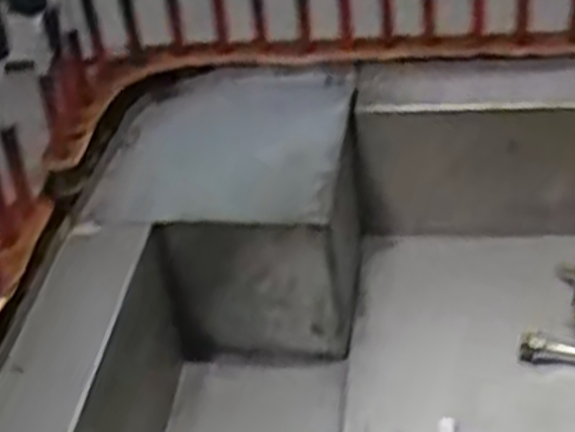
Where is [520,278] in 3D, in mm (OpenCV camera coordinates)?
(278, 75, 1177)

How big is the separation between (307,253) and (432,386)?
0.571ft

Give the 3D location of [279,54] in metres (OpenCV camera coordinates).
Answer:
(-0.009, -0.184, 1.123)

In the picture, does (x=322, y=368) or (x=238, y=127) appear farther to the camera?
(x=238, y=127)

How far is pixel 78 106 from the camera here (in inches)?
40.93

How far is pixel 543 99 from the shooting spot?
105.8 cm

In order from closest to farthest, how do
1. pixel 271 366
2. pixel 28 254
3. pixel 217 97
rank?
pixel 28 254 → pixel 271 366 → pixel 217 97

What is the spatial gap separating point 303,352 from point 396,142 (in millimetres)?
265

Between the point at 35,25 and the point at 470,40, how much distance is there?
0.470 meters

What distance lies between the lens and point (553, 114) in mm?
1058

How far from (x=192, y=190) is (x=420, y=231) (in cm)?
28.3

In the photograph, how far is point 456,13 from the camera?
42.89 inches

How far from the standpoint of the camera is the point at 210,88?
3.754 feet

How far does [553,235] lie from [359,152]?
0.249 m

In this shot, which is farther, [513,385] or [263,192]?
[263,192]

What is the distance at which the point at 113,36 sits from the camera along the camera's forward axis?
3.629 ft

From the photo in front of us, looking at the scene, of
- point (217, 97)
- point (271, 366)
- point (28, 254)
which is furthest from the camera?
point (217, 97)

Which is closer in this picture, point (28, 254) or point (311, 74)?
point (28, 254)

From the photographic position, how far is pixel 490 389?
0.949 meters

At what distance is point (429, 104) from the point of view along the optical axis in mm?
1074

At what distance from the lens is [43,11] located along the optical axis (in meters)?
0.935

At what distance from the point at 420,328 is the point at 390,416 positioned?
89mm

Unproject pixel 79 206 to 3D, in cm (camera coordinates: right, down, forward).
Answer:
(-20.1, -0.9, 95.2)
